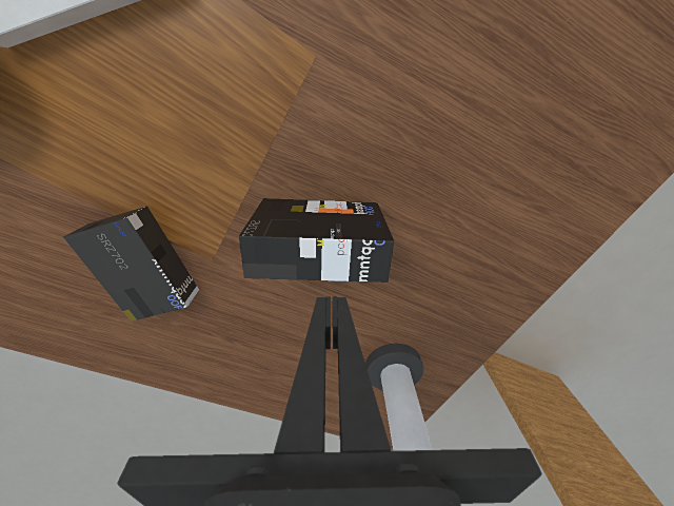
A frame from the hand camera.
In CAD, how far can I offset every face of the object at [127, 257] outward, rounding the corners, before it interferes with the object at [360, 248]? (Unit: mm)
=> 120
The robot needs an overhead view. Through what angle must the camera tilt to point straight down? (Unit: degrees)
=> 28
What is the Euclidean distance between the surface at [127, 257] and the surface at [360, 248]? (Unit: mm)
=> 268
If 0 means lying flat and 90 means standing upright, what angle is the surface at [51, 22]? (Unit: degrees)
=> 90
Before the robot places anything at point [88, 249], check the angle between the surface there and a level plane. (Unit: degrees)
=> 0
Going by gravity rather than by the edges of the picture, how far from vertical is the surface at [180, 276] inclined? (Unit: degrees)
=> 0
